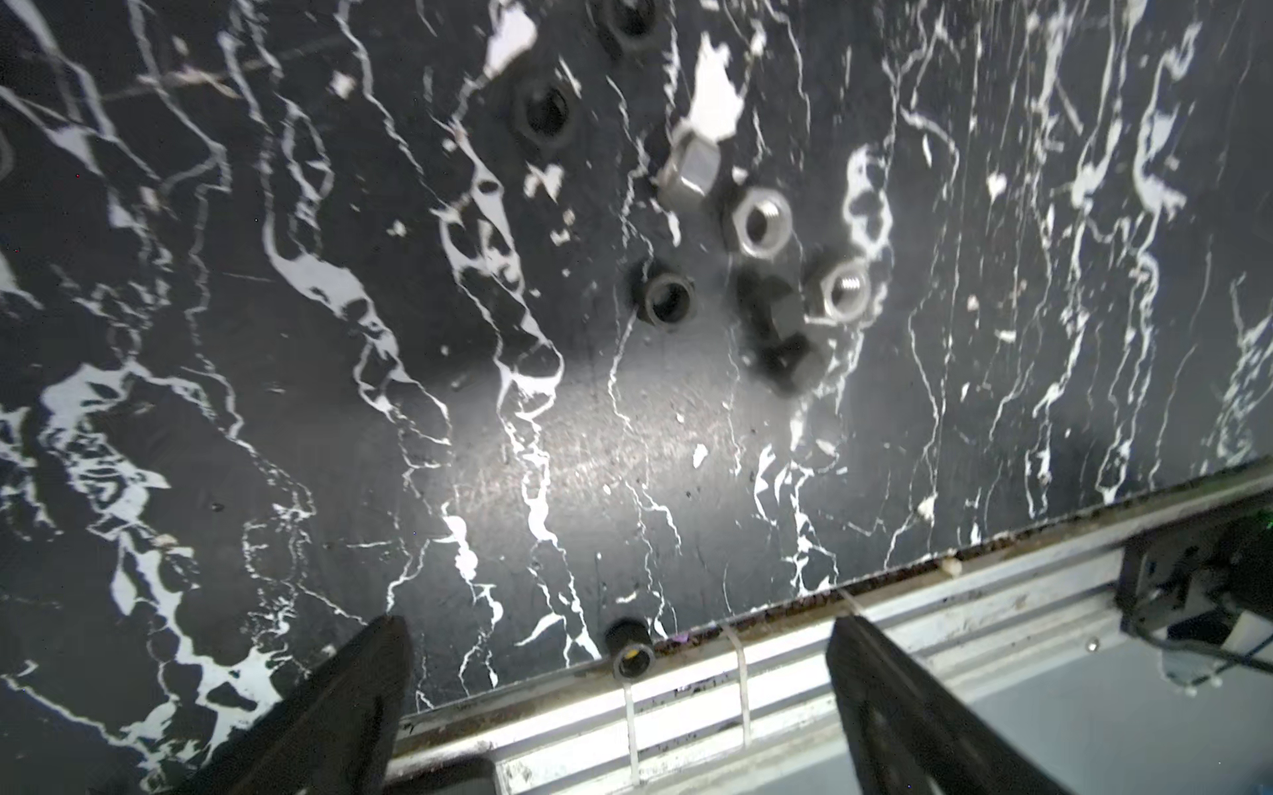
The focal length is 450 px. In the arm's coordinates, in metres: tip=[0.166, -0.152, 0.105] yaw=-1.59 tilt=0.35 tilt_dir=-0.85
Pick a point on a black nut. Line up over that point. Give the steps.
Black nut: at (545, 103)
Going straight down, the gripper lands at: (563, 463)
Gap right in the image ≈ -0.001 m
Gap up in the image ≈ 0.125 m
Image right, in the arm's axes = (cos(yaw), sin(yaw)) = (cos(-1.59), sin(-1.59)) = (-0.019, -1.000)
Image up, in the arm's axes = (-sin(yaw), cos(yaw)) = (1.000, -0.019)
Move = gap right × image right + gap up × image up = -0.001 × (-0.019, -1.000) + 0.125 × (1.000, -0.019) = (0.125, -0.001) m
Goal = tip + move = (0.166, -0.152) + (0.125, -0.001) = (0.291, -0.153) m
Length of the move = √(0.125² + (-0.001)²) = 0.125 m
Already lined up (within 0.02 m)? 0.125 ≥ 0.02, so no
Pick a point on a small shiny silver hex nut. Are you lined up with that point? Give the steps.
Small shiny silver hex nut: at (837, 288)
Going straight down, the gripper lands at: (563, 463)
Gap right in the image ≈ 0.122 m
Gap up in the image ≈ 0.065 m
Image right, in the arm's axes = (cos(yaw), sin(yaw)) = (cos(-1.59), sin(-1.59)) = (-0.019, -1.000)
Image up, in the arm's axes = (-sin(yaw), cos(yaw)) = (1.000, -0.019)
Move = gap right × image right + gap up × image up = 0.122 × (-0.019, -1.000) + 0.065 × (1.000, -0.019) = (0.063, -0.123) m
Goal = tip + move = (0.166, -0.152) + (0.063, -0.123) = (0.229, -0.275) m
Length of the move = √(0.063² + (-0.123)²) = 0.138 m
Lined up (within 0.02 m)? 0.138 ≥ 0.02, so no
